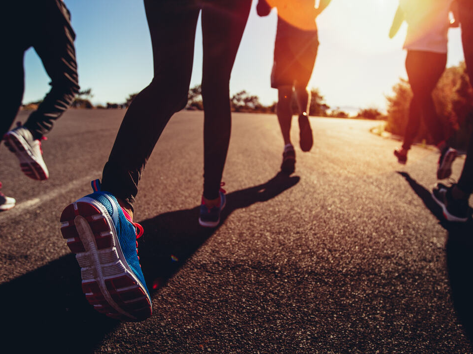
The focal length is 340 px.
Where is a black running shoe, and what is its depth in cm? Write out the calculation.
Position in the image: (450, 204)
Opposite edges: (435, 186), (466, 220)
Span in pixels = √((466 - 435)² + (220 - 186)²) = 46 px
True span ≈ 20.5 cm
Depth = focal length × true span / span in pixels = 340 × 20.5 / 46 = 151.5 cm
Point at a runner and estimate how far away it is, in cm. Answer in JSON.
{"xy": [294, 34], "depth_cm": 222.7}
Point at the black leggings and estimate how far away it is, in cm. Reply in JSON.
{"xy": [3, 61], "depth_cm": 133.8}
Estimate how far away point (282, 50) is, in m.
2.258
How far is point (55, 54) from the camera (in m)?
1.413
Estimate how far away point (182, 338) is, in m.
0.807
